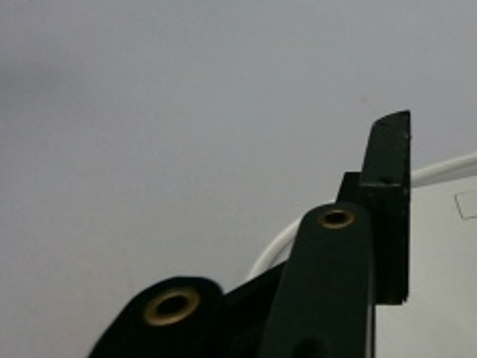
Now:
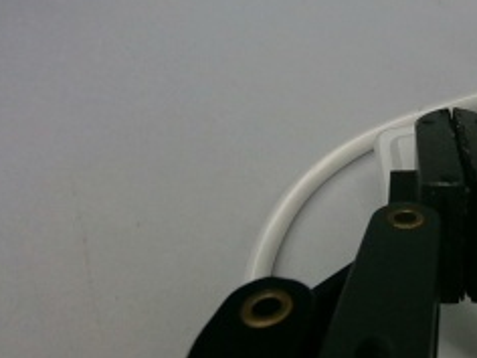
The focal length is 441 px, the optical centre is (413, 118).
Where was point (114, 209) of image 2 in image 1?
[148, 264]
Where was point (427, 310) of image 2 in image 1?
on the gripper
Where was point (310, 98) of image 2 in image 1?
[282, 183]
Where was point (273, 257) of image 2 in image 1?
hidden
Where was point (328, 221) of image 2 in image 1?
hidden
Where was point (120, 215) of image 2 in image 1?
[152, 268]
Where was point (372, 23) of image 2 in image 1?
[328, 128]
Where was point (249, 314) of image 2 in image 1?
on the gripper
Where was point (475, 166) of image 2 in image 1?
on the gripper
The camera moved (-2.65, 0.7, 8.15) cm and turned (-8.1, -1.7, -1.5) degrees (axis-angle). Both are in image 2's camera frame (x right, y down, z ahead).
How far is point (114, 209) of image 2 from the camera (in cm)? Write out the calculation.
Same point in image 1: (148, 264)
Lens distortion: small
With the camera's turn undone = (148, 264) rotated by (8.1, 1.7, 1.5) degrees = (171, 189)
Disparity in x = 171 - 114 = 57 px
Pixels from centre = 171 - 413 = -242 px
Depth = (focal length * move right - pixels from centre * move ahead) / disparity = (441 * (-2.65) - (-242) * 8.15) / 57 = (-1168.65 - (-1972.3)) / 57 = 803.65 / 57 = 14.1 cm
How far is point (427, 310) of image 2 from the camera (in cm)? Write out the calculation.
Same point in image 1: it moves with the camera, so can't triangulate
Depth by eye: about 5.1 cm
